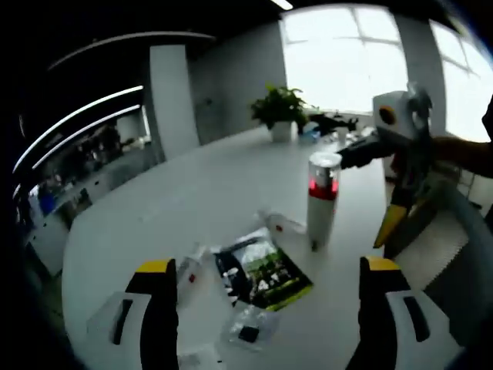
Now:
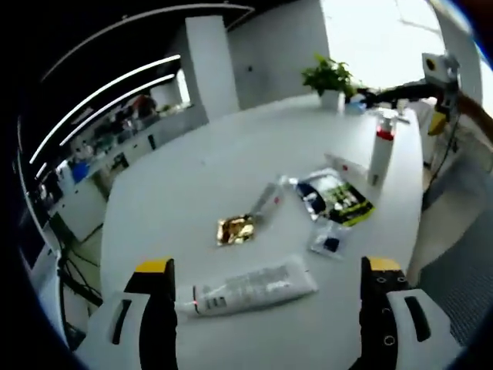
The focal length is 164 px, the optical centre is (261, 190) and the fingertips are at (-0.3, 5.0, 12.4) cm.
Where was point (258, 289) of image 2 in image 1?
out of view
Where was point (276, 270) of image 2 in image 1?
[187, 357]
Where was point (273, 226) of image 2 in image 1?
[188, 309]
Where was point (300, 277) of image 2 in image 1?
[212, 366]
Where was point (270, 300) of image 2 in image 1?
out of view
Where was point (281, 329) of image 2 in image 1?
out of view
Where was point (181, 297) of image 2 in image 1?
out of view
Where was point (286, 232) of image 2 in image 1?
[201, 316]
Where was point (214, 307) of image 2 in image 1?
out of view
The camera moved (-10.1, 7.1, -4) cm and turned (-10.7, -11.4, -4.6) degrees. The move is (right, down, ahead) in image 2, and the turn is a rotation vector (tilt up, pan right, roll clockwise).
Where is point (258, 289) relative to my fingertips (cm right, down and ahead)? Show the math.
Same point in image 1: out of view, so can't triangulate
Estimated depth ≈ 17.3 cm
Right of the camera ≈ -0.4 cm
Down from the camera ≈ 12.0 cm
From the fingertips = (right, down, depth) - fingertips = (-0.4, 12.0, 17.3) - (-0.3, 5.0, 12.4) = (-0.1, 7.0, 4.9) cm
Between the fingers? no
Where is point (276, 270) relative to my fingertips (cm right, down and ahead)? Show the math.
Same point in image 1: (187, 357)
Lens distortion: too large to triangulate
Estimated depth ≈ 19.4 cm
Right of the camera ≈ 2.0 cm
Down from the camera ≈ 10.4 cm
From the fingertips = (right, down, depth) - fingertips = (2.0, 10.4, 19.4) - (-0.3, 5.0, 12.4) = (2.3, 5.4, 7.0) cm
Between the fingers? no
